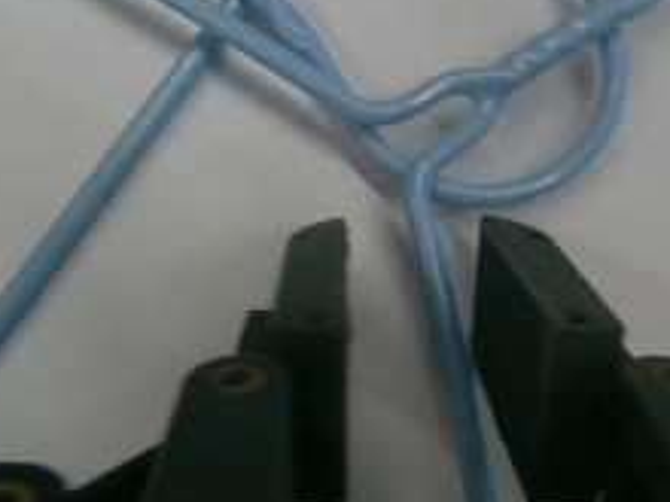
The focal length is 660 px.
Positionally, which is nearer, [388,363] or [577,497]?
[577,497]

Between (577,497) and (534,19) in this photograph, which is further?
(534,19)

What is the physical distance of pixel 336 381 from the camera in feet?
0.236

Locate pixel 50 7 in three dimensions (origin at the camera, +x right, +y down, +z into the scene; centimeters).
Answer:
(-5.4, -4.6, 12.6)

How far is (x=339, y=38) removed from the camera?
0.122m

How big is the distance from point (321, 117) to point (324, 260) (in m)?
0.043

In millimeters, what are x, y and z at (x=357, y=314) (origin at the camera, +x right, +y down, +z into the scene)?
(4, 11, 113)

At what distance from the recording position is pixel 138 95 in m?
0.122

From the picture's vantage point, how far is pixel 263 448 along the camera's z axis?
5.9 cm

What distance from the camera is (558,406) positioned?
0.231 ft

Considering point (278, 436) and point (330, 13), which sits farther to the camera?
point (330, 13)

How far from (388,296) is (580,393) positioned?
47mm

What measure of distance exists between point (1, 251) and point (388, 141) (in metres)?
0.071

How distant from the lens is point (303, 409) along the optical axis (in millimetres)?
72

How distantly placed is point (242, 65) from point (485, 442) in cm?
7.9

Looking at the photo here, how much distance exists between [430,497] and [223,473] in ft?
0.199

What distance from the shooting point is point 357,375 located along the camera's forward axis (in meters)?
0.111

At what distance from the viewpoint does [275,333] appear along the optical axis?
2.81 inches

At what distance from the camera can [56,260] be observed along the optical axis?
0.116 meters

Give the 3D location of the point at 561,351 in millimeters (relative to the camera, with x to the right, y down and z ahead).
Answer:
(24, 11, 69)

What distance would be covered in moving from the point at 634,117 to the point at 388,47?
0.046 metres
